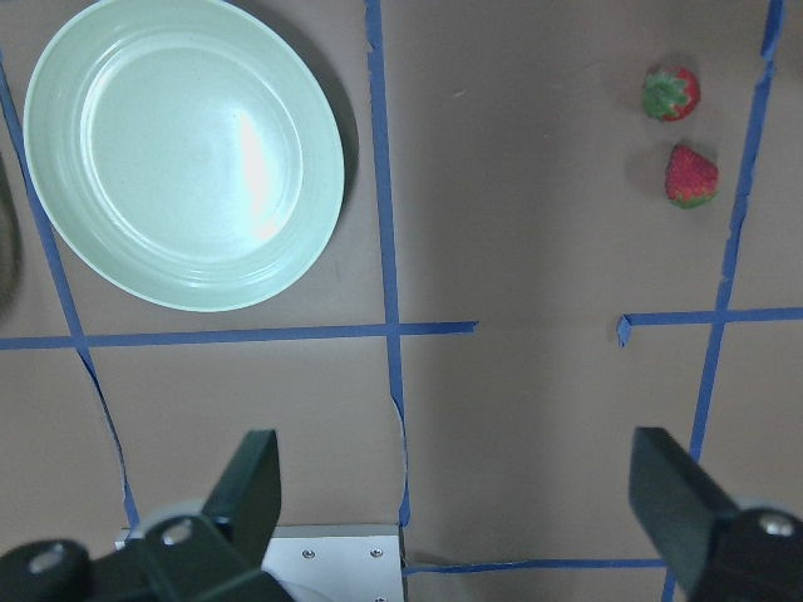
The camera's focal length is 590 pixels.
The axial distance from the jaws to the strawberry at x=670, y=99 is 21.0 cm.
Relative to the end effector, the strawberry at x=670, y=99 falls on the right.
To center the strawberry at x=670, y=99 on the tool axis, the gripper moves 13.4 cm to the right and 11.4 cm up.
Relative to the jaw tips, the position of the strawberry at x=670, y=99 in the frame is higher.
